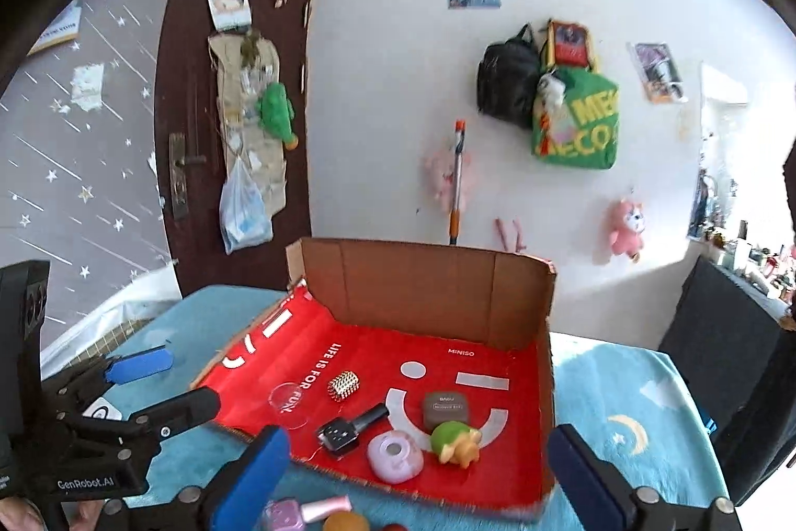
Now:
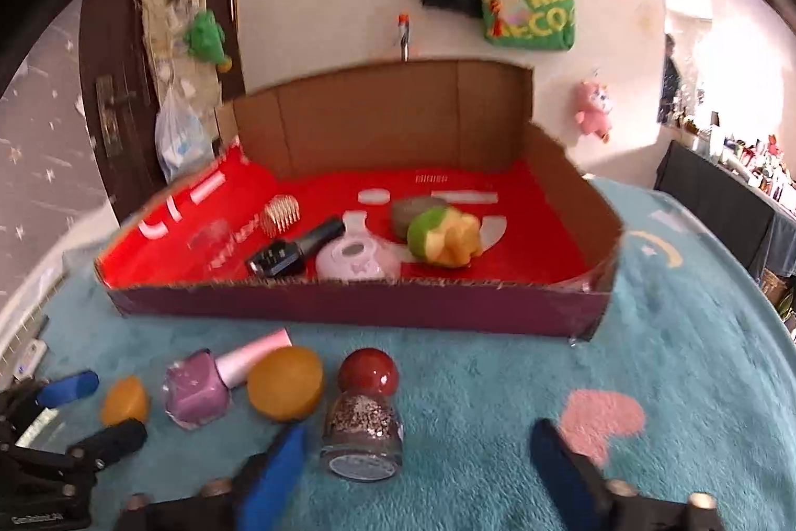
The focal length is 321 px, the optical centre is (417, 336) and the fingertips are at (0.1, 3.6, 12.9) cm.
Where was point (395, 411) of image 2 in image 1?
out of view
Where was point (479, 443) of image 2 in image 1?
out of view
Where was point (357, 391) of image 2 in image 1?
out of view
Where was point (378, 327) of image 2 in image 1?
[404, 501]
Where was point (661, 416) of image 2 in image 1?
out of view
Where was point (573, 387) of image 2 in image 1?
out of view
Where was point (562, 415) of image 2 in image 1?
out of view
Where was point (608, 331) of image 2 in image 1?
[550, 522]
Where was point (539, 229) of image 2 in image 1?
[527, 434]
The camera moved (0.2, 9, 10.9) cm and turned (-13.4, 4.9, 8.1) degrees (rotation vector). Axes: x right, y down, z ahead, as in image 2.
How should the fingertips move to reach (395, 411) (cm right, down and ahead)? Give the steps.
Same point in image 1: out of view, so can't triangulate
Depth by eye ≈ 12.1 cm
Right of the camera = (x − centre x) × depth ÷ focal length = (395 − 417) × 12.1 ÷ 321 = -0.8 cm
Down from the camera = (y − centre y) × depth ÷ focal length = (411 − 336) × 12.1 ÷ 321 = 2.8 cm
From the fingertips = (right, down, depth) − fingertips = (-0.8, 2.8, 12.1) − (0.1, 3.6, 12.9) = (-0.9, -0.8, -0.8) cm
Would the fingertips close on that exact spot? yes
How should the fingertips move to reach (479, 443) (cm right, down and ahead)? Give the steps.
Same point in image 1: out of view, so can't triangulate
Depth by eye ≈ 12.7 cm
Right of the camera ≈ 2.6 cm
Down from the camera ≈ 4.5 cm
From the fingertips = (right, down, depth) − fingertips = (2.6, 4.5, 12.7) − (0.1, 3.6, 12.9) = (2.5, 0.9, -0.2) cm
Would the fingertips close on that exact spot? maybe
